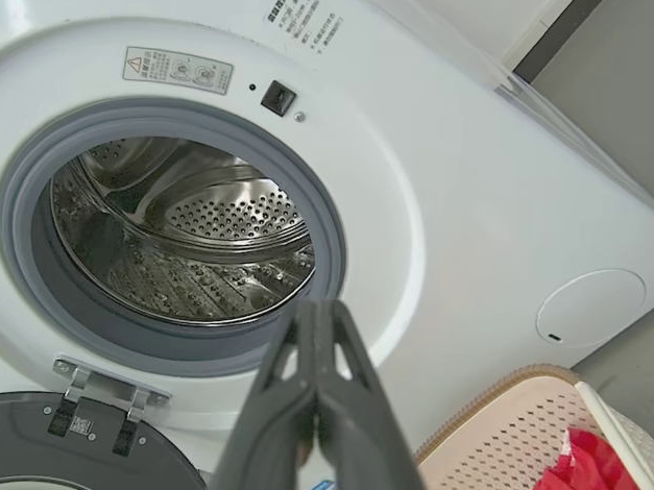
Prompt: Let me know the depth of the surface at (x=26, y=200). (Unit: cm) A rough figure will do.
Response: 47

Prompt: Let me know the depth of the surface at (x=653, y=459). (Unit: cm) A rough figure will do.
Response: 42

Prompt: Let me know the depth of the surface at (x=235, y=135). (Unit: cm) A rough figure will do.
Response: 45

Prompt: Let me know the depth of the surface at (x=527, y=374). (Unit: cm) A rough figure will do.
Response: 52

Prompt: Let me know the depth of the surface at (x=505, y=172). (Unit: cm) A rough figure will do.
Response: 46

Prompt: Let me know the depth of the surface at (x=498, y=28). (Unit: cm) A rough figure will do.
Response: 97

